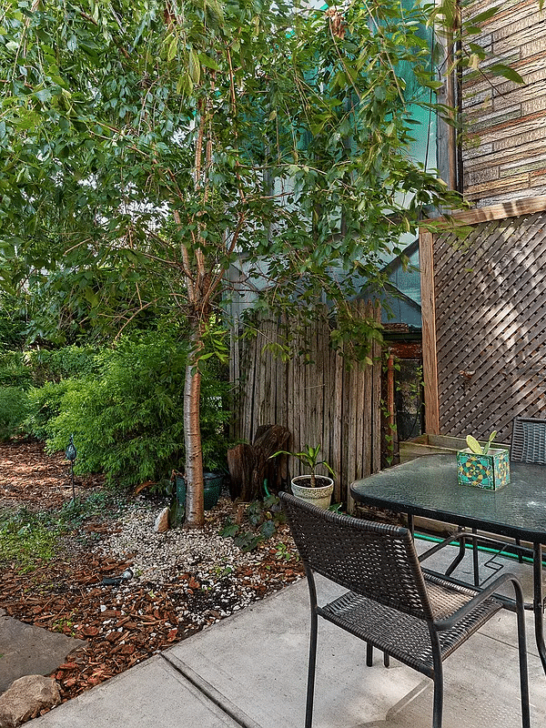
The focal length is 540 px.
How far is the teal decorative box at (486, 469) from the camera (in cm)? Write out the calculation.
Edges: (457, 469), (510, 469)
Real size: about 22.5 cm
Size in the image = 510 - 457 = 53 px
Depth = focal length * real size / size in the image = 540 * 22.5 / 53 = 229.2 cm
